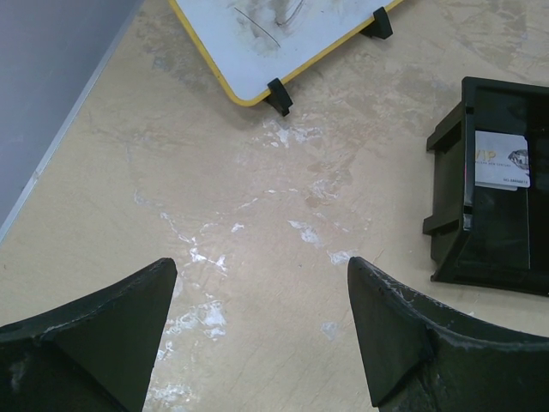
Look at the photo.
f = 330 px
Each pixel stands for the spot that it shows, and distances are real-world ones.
- Between the spot at pixel <44, 228> and the spot at pixel <328, 318>, what's the distance?
- Approx. 30.2 centimeters
- Between the spot at pixel <18, 41> and the spot at pixel <112, 144>, what's the distance?
- Approx. 11.9 centimeters
- Between the spot at pixel <507, 21> and the spot at pixel <376, 219>, what's the distance?
- Approx. 30.2 centimeters
- Please determine whether the spot at pixel <18, 41> is closer to the camera than the spot at pixel <507, 21>. (Y/N)
- Y
- camera to the spot at pixel <328, 318> distance pls
- Approx. 32.0 centimeters
- How far away does the spot at pixel <112, 144> sit from the point where this was shot?
- Approx. 36.1 centimeters
